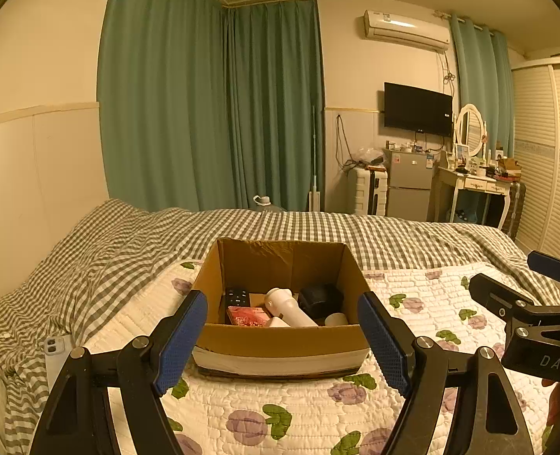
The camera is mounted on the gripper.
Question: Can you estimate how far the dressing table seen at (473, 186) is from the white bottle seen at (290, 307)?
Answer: about 211.1 cm

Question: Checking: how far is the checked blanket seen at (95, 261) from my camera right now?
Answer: about 41.6 cm

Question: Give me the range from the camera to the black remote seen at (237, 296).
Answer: about 38.5 cm

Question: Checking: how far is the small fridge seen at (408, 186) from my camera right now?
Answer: about 177.8 cm

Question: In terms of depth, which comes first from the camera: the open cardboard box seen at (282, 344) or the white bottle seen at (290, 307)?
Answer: the open cardboard box

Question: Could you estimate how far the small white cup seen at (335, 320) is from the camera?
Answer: about 32.7 cm

